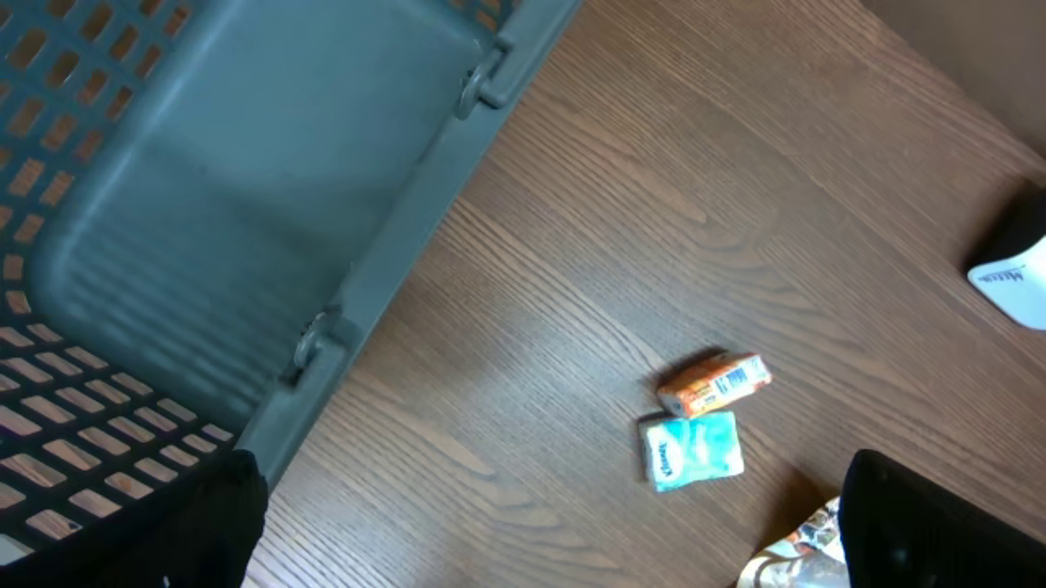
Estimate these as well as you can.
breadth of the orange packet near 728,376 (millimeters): 40
